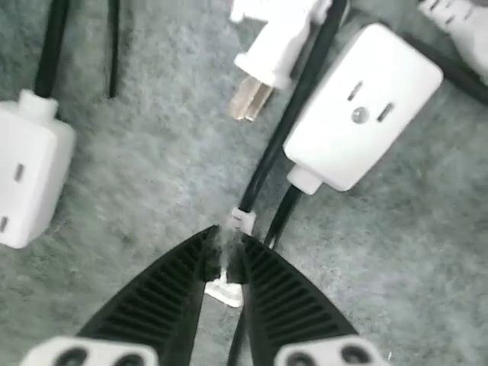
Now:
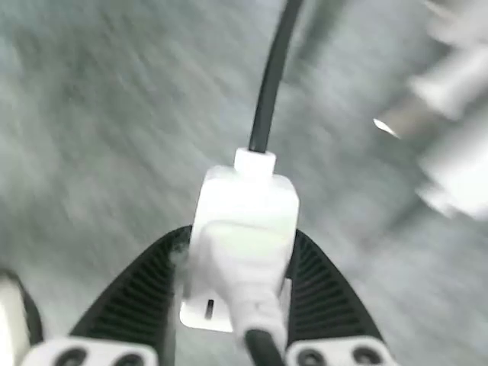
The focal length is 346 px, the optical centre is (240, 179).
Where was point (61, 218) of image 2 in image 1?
out of view
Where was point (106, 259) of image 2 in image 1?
[43, 336]
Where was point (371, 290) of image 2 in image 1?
hidden
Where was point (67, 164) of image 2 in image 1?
out of view
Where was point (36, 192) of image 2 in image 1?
out of view
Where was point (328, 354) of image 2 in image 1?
on the gripper
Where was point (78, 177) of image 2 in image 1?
out of view
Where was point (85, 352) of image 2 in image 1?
on the gripper
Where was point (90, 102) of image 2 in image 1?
out of view
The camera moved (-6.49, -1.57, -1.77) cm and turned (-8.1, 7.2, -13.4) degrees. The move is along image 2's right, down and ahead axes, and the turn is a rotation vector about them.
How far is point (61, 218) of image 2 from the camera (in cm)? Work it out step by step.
In image 1: out of view, so can't triangulate
Depth by eye: about 18.0 cm
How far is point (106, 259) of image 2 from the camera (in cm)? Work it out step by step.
In image 1: (43, 336)
Lens distortion: small
With the camera's turn undone = (43, 336) rotated by (8.1, -7.2, 13.4) degrees = (-36, 236)
Disparity in x = -36 - 106 = -142 px
Pixels from centre = -36 - 240 = -276 px
Depth = (focal length * move right - pixels from centre * move ahead) / disparity = (346 * (-6.49) - (-276) * (-1.77)) / (-142) = (-2245.54 - 488.52) / (-142) = -2734.06 / (-142) = 19.3 cm
